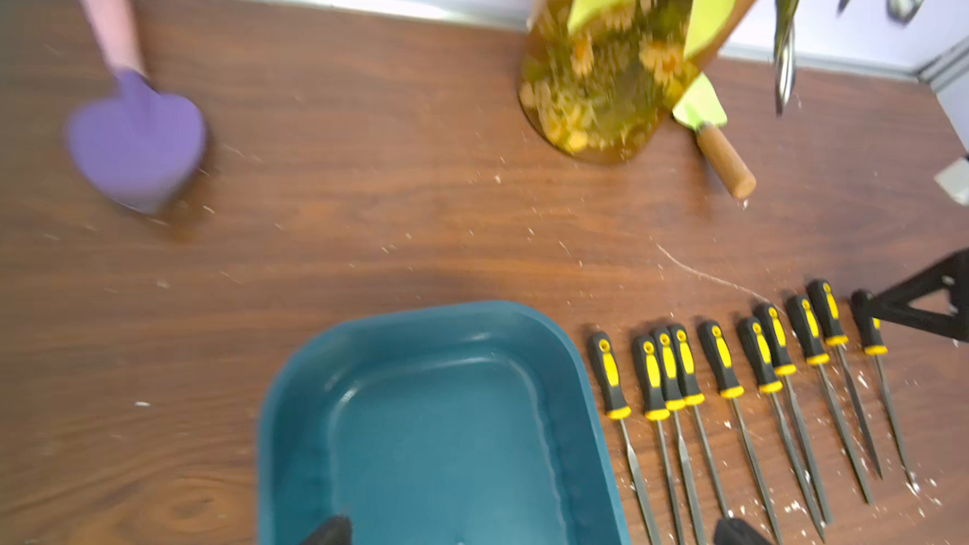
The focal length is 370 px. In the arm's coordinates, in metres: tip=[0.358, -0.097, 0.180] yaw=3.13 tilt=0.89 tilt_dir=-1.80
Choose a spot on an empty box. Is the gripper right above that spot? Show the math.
Empty box: at (296, 413)
Going straight down, the gripper lands at: (464, 496)
Error right in the picture ~ -0.095 m
Error up in the picture ~ 0.041 m
Picture right, in the arm's axes = (cos(yaw), sin(yaw)) = (cos(3.13), sin(3.13)) = (-1.000, 0.012)
Picture up, in the arm's axes = (-sin(yaw), cos(yaw)) = (-0.012, -1.000)
Move = error right * picture right + error up * picture up = -0.095 * (-1.000, 0.012) + 0.041 * (-0.012, -1.000) = (0.095, -0.042) m
New position = tip + move = (0.358, -0.097) + (0.095, -0.042) = (0.453, -0.139) m
Length of the move = sqrt(0.095**2 + (-0.042)**2) = 0.104 m
Lined up (within 0.02 m)? 0.104 >= 0.02, so no
